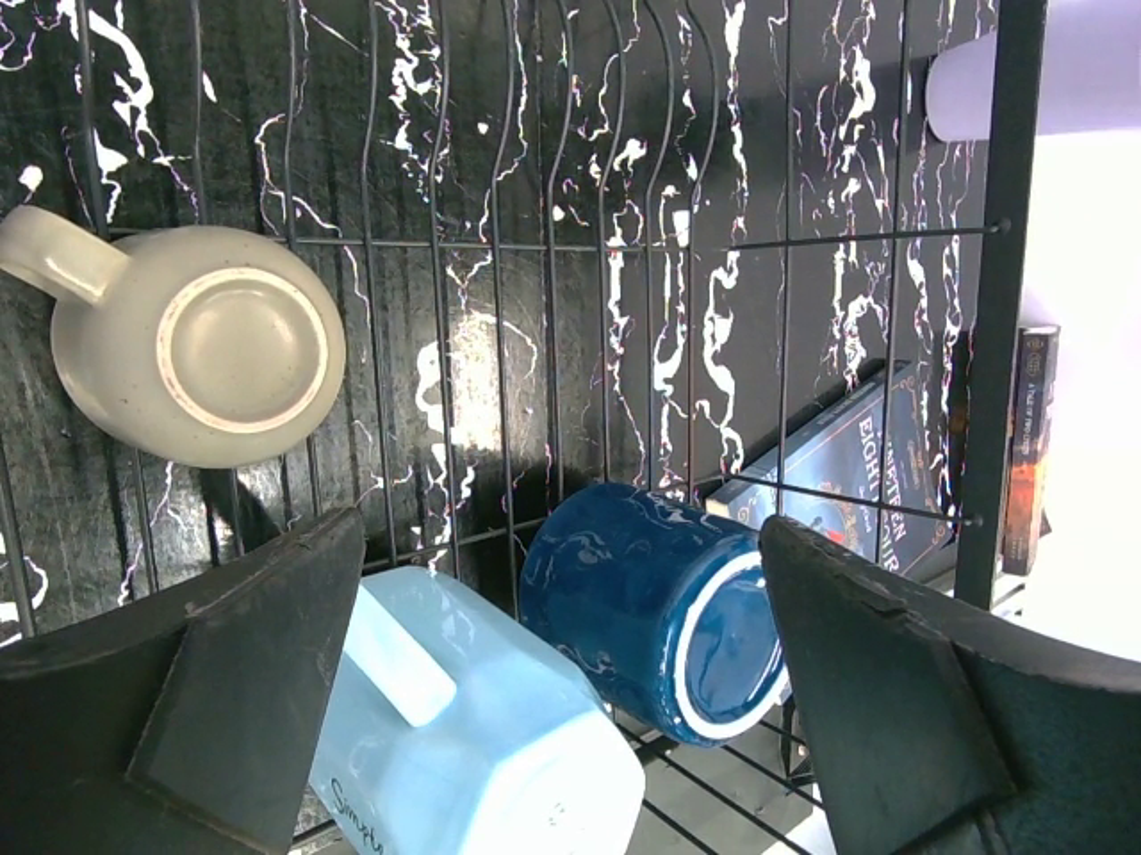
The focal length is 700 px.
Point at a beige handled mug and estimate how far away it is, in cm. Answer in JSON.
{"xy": [205, 348], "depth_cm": 16.1}
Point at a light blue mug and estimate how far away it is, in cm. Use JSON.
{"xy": [473, 749], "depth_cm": 16.8}
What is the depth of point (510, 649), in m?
0.198
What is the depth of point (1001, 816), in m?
0.070
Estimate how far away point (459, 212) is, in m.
0.281
